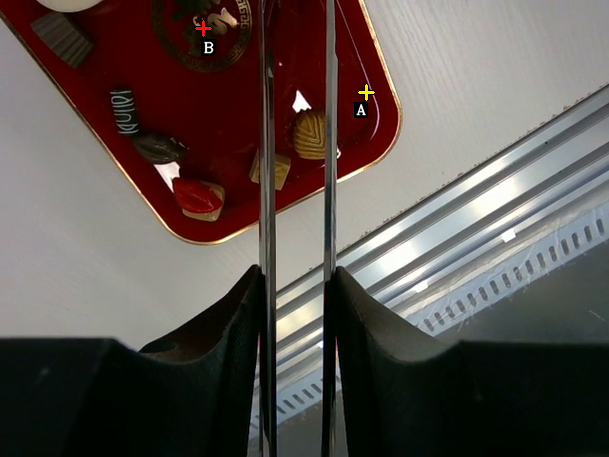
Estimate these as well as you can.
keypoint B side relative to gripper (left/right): left
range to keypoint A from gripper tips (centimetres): 14.3
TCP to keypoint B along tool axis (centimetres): 14.0
